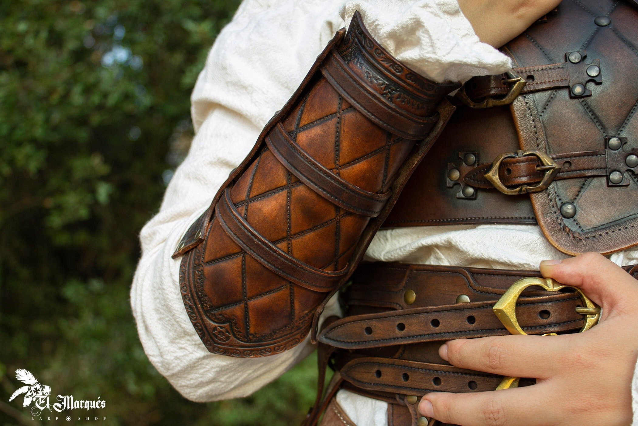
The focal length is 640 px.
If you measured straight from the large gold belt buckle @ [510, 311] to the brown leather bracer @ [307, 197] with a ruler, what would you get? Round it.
Roughly 15 cm.

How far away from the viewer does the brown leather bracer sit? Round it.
I'd say 41 cm.

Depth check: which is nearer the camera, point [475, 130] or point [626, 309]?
That's point [626, 309].

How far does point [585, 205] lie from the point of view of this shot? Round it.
About 42 cm.

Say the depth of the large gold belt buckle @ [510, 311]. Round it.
Approximately 41 cm.

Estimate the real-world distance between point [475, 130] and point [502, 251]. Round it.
approx 9 cm

